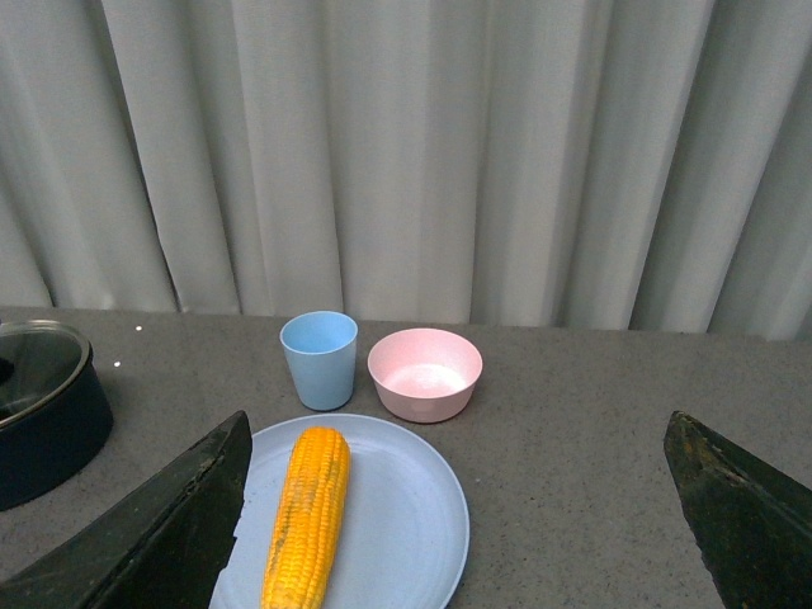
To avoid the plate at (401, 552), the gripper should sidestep right.
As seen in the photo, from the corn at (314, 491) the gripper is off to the right.
